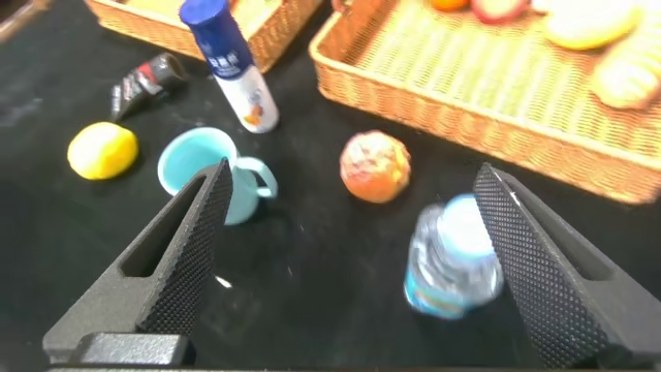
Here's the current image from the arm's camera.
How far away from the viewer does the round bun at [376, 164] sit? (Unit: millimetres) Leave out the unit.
345
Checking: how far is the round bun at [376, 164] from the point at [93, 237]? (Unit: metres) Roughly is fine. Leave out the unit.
0.36
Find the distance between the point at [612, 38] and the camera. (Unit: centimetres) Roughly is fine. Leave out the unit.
39
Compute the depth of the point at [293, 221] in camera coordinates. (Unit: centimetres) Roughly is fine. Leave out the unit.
39
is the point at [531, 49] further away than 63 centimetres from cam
no
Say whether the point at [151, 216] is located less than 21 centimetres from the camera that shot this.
no
